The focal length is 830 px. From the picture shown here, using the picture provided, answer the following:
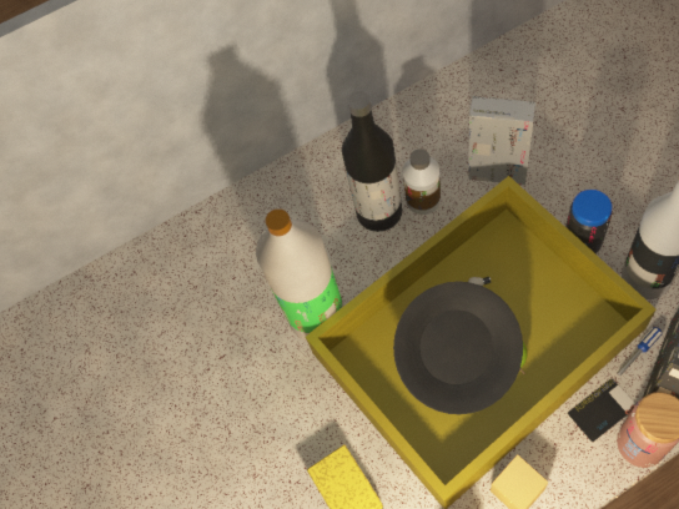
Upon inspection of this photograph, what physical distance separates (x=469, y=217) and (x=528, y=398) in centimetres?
28.2

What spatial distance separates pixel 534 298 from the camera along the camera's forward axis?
1256 mm

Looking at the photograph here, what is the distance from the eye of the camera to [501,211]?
1322 millimetres

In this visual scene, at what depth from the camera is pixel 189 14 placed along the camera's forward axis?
108.9cm

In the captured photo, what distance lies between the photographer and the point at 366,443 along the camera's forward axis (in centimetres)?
119.7

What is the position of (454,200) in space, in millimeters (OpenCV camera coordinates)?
(189, -89, 1353)

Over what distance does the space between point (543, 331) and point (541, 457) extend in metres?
0.187

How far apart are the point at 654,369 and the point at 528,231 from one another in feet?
0.957

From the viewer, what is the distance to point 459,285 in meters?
1.152

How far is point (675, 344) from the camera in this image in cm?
98.9

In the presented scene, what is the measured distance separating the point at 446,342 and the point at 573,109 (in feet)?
1.675

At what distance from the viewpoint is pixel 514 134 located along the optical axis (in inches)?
48.22

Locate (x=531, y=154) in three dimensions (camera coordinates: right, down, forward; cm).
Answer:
(32.1, -16.8, 137.3)

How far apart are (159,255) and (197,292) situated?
3.91 inches

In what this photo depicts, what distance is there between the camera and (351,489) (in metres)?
1.131

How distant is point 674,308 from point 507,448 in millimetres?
344

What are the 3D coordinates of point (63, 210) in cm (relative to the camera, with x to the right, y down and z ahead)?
(-40.7, -6.6, 126.0)

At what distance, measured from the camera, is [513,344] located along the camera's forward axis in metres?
1.155
